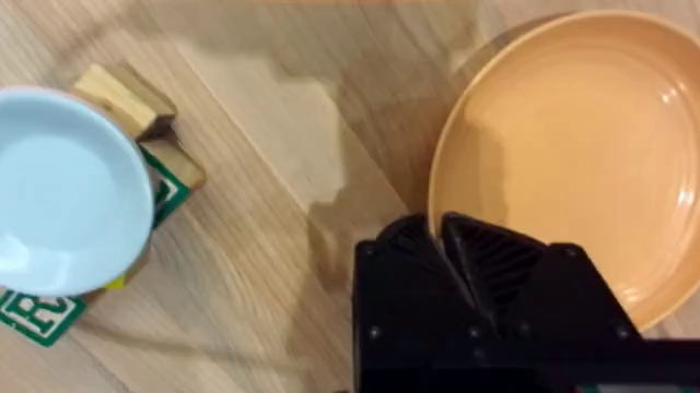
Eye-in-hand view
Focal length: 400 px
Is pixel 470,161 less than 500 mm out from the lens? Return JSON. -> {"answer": true}
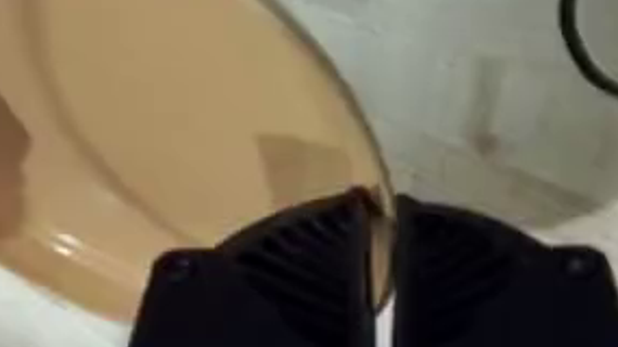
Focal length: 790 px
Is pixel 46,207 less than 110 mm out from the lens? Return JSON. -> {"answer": false}
